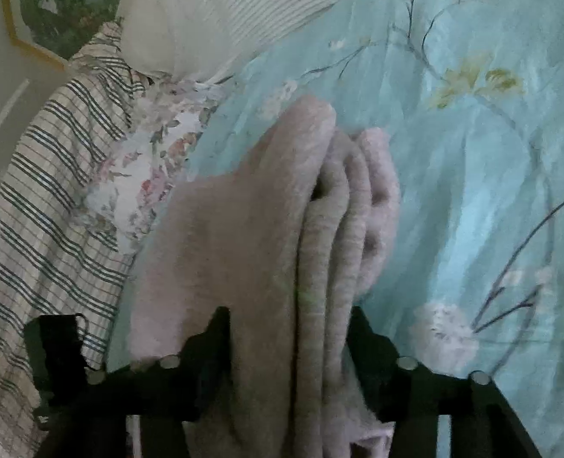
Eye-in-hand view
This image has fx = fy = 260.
Prompt: Estimate the true distance between the spot at <373, 86> and the spot at <249, 137>.
a) 17.5 cm b) 3.9 cm c) 6.4 cm d) 10.6 cm
Response: a

Prompt: Estimate the true distance between the spot at <474, 297> and the spot at <472, 257>.
Response: 2.0 cm

Prompt: Estimate the true distance between the spot at <341, 371> and the spot at <411, 296>.
a) 1.6 cm b) 5.3 cm c) 2.9 cm
Response: b

Prompt: Going by depth from the camera, is the spot at <433, 67> the nearer one relative to the spot at <472, 257>?
a) Yes b) No
Response: b

